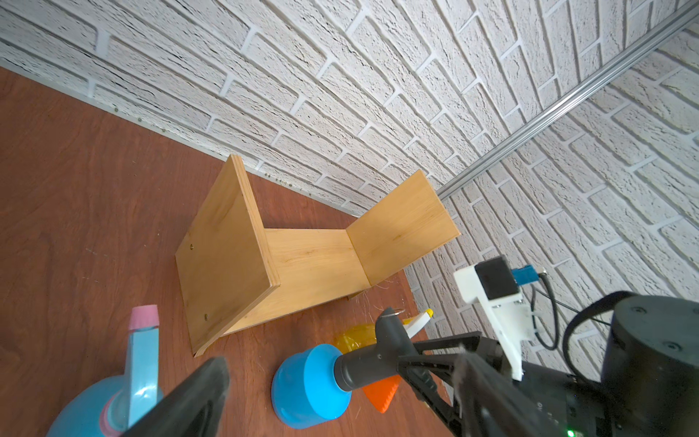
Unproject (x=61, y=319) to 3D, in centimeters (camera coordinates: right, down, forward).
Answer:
(-31.8, 9.8, 27.5)

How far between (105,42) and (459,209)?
92.8 cm

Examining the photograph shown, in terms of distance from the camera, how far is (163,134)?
19.87 inches

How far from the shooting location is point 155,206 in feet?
1.327

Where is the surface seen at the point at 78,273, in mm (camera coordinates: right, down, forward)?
(-329, 55, 303)

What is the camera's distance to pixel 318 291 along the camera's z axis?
1.482 feet

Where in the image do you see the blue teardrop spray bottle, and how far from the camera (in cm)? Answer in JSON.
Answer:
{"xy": [91, 409], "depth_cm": 19.7}

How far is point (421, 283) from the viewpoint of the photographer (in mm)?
909

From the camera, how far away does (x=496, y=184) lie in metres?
0.773

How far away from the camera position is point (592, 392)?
191mm

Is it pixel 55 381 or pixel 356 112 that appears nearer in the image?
pixel 55 381

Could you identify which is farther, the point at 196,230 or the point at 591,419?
the point at 196,230

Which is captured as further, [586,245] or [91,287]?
[586,245]

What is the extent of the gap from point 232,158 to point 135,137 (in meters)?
0.320

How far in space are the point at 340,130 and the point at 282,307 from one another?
41.3 centimetres

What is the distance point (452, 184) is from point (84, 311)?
91.2cm

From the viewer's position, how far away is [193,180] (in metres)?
0.477

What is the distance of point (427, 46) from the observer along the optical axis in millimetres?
488
